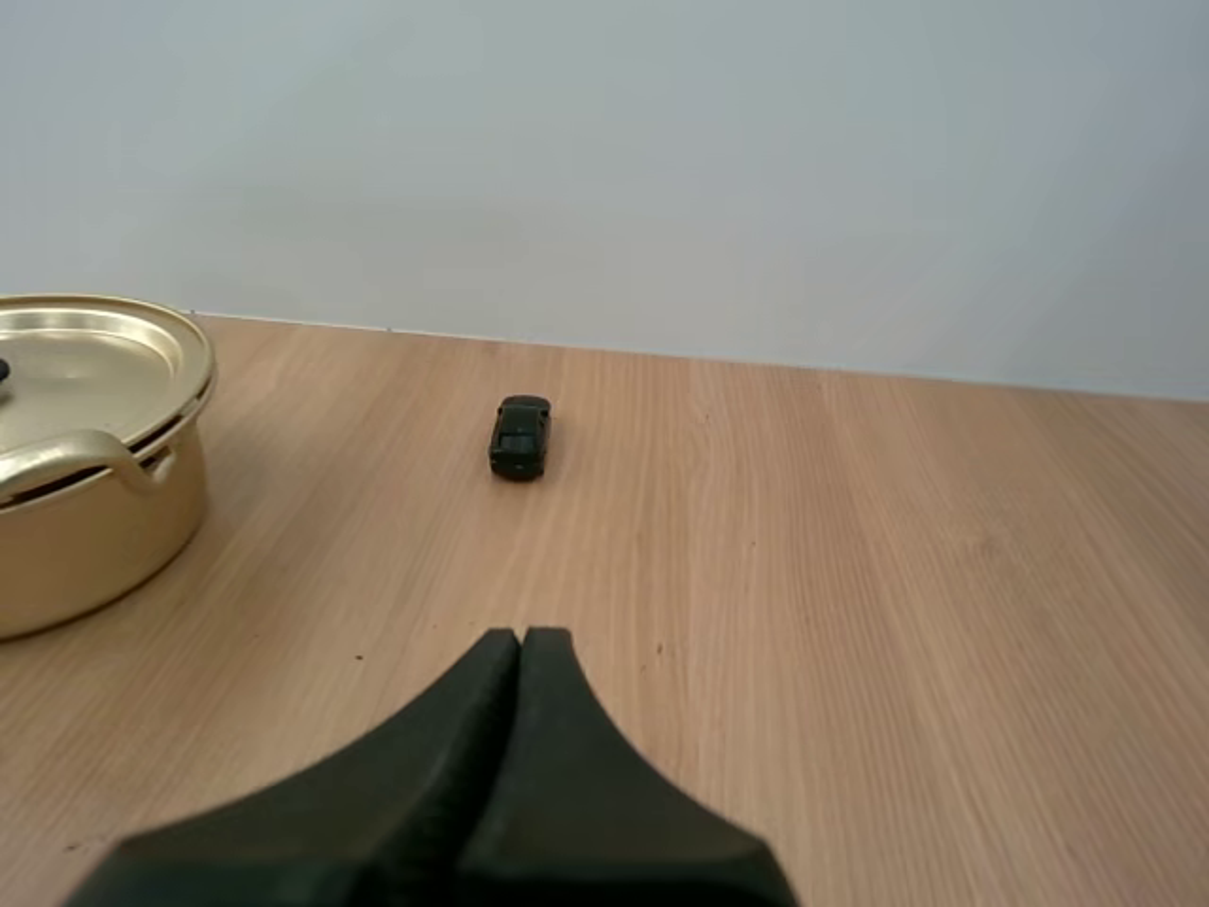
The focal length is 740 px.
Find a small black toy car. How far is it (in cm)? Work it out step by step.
Pixel: (522, 416)
Endpoints: (493, 433), (546, 440)
Size in the image = sqrt((546 - 493)**2 + (440 - 433)**2) = 53 px
Actual size ~ 2.7 cm
Depth = focal length * actual size / size in the image = 740 * 2.7 / 53 = 37.7 cm
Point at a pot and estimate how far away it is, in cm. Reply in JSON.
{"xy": [106, 388], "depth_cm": 28.3}
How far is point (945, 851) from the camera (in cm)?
22.4
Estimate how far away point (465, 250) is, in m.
0.46
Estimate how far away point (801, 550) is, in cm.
33.6
